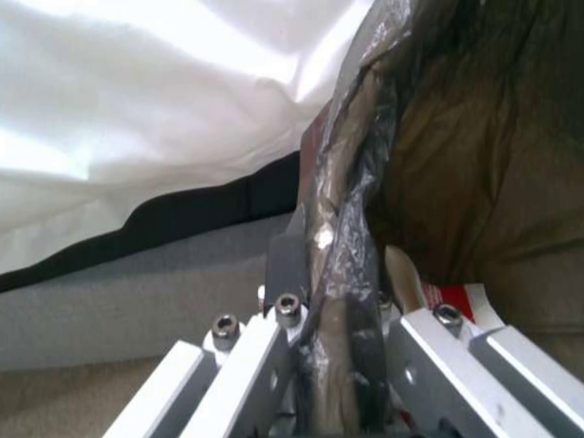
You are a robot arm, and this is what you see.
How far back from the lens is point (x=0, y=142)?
That's 8.1 inches.

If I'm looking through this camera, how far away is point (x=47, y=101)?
Maybe 7.9 inches.

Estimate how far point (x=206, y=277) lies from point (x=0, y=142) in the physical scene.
About 9.7 inches apart.

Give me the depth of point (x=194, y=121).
Around 9.6 inches.

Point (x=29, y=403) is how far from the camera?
I'd say 18.2 inches.

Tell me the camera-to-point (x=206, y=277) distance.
Point (x=206, y=277) sits about 16.4 inches away.

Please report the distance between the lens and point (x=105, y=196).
Estimated at 10.9 inches.

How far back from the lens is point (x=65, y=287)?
Its depth is about 15.4 inches.

